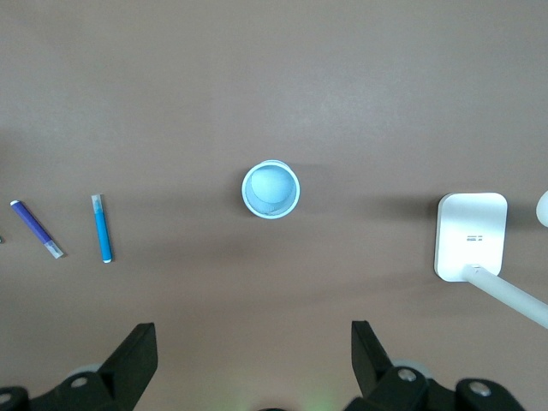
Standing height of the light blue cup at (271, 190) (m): 0.07
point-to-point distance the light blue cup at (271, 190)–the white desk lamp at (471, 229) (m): 0.37
